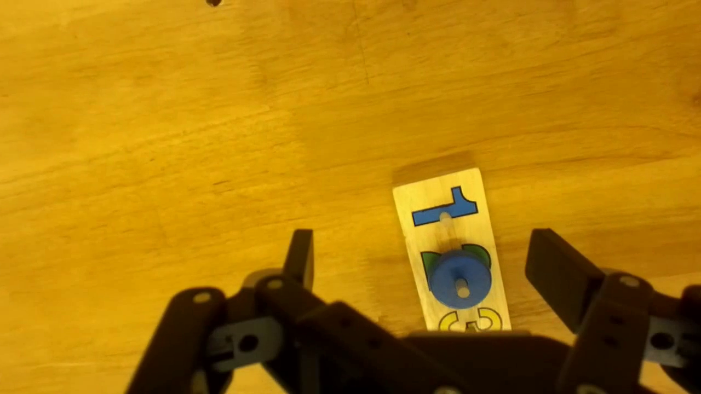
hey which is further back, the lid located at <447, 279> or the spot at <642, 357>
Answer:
I'd go with the lid located at <447, 279>.
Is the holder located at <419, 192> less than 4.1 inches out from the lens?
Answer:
Nope.
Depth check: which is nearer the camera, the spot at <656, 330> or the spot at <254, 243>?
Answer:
Should be the spot at <656, 330>.
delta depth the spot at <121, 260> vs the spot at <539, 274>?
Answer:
About 5.3 inches.
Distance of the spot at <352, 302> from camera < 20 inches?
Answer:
Yep.
